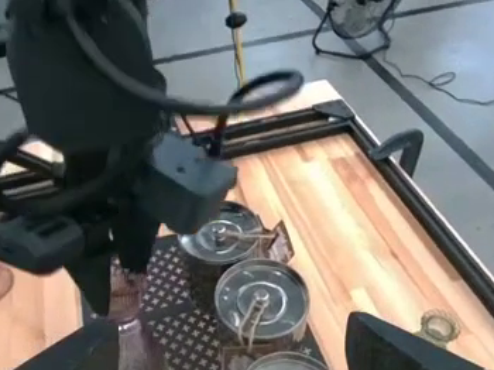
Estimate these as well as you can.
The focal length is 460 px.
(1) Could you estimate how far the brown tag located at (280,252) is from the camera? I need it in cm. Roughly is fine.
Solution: Looks like 42 centimeters.
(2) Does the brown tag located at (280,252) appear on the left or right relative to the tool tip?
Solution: That's right.
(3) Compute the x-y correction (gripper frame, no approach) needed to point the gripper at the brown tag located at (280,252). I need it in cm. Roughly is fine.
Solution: It's 7 centimeters to the right and 9 centimeters down.
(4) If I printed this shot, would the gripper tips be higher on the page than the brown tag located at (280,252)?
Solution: No.
